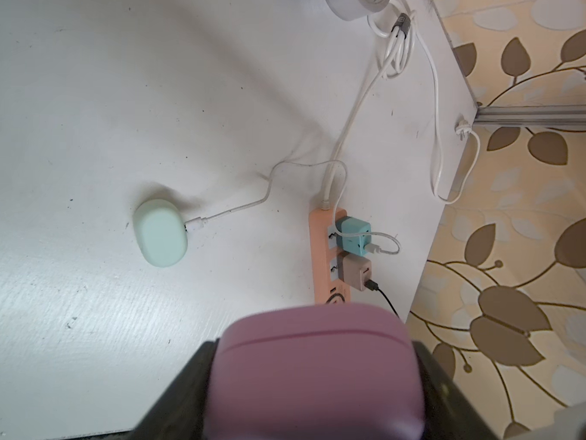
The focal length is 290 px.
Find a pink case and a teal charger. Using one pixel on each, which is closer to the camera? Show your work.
Pink case: pixel (315, 381), depth ≈ 6.6 cm
Teal charger: pixel (350, 225), depth ≈ 38.9 cm
Compare the depths: 6.6 < 38.9
Answer: pink case
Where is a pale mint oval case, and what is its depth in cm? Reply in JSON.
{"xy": [160, 232], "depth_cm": 26.0}
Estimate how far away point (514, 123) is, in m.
0.753
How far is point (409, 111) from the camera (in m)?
0.541
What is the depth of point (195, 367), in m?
0.080
